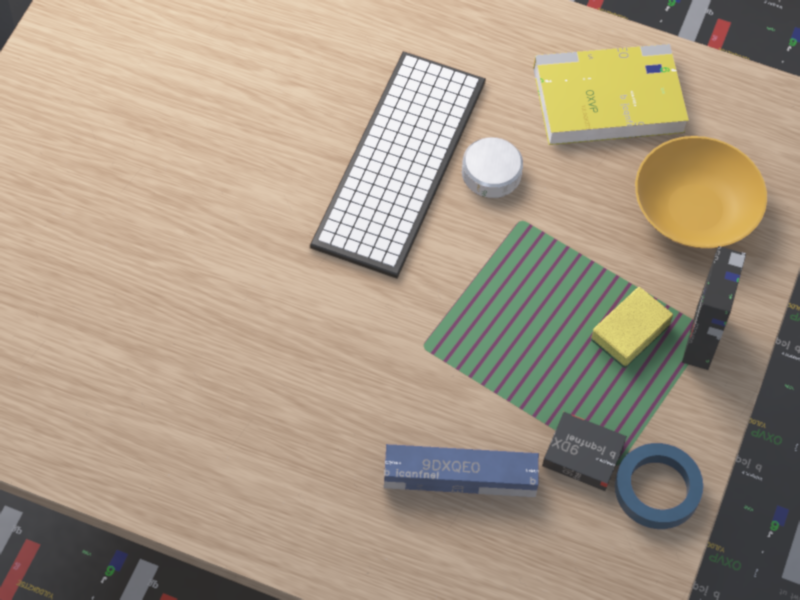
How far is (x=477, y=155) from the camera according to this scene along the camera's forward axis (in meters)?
2.639

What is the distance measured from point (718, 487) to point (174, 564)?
3.687 ft

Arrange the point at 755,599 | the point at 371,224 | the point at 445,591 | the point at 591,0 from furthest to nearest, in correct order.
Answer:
1. the point at 591,0
2. the point at 755,599
3. the point at 371,224
4. the point at 445,591

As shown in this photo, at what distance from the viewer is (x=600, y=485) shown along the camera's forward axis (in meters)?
2.421

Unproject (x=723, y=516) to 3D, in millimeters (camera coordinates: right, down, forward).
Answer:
(565, 378, 3281)

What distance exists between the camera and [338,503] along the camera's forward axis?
2.410m

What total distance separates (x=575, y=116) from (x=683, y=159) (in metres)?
0.165

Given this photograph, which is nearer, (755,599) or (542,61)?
(542,61)

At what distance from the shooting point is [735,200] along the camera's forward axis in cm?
264.7

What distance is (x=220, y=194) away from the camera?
8.641 ft

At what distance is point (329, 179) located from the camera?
2652 millimetres

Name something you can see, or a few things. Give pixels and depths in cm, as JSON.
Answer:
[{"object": "can", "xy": [492, 167], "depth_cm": 263.0}, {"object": "keyboard", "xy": [398, 165], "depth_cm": 264.7}]

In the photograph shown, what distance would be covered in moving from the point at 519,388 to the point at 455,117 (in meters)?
0.434

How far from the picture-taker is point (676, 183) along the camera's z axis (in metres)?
2.663

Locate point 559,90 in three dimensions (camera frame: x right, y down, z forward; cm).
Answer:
(22.9, -30.1, 270.2)

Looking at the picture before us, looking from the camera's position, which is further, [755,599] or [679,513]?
[755,599]

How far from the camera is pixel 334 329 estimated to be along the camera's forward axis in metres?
2.535

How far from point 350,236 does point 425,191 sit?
0.129 m
